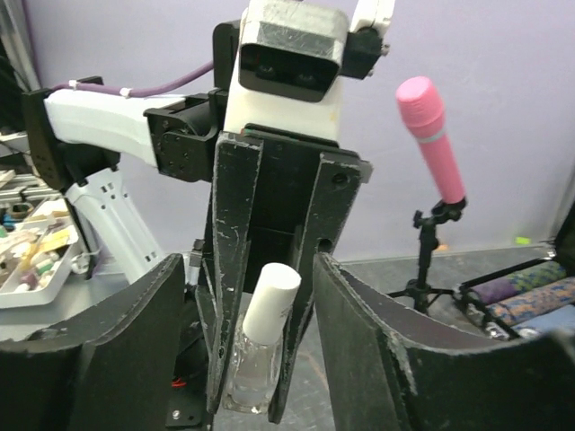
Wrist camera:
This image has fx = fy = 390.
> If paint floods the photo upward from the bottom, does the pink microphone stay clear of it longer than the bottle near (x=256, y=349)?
yes
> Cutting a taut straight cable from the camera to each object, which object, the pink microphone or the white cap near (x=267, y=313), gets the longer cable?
the pink microphone
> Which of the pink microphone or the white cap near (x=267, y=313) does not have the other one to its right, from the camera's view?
the pink microphone
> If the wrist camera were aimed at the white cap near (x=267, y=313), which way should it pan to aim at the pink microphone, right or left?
right
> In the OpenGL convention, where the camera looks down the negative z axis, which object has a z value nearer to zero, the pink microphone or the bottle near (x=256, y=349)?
the bottle
